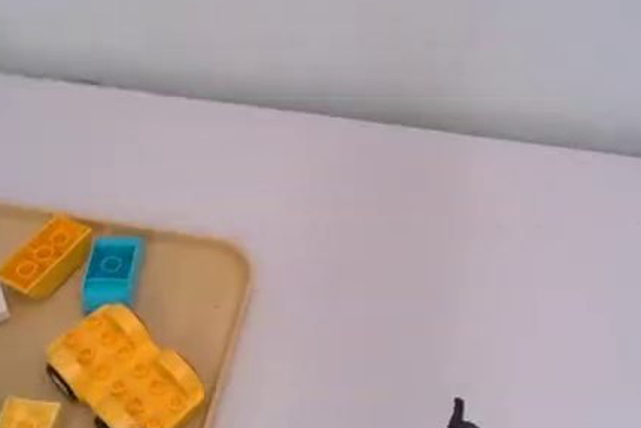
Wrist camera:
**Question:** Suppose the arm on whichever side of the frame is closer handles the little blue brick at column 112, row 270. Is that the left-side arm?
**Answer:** yes

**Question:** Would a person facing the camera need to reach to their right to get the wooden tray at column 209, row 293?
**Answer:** yes

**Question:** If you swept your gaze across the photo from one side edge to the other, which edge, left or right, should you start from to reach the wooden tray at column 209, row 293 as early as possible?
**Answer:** left

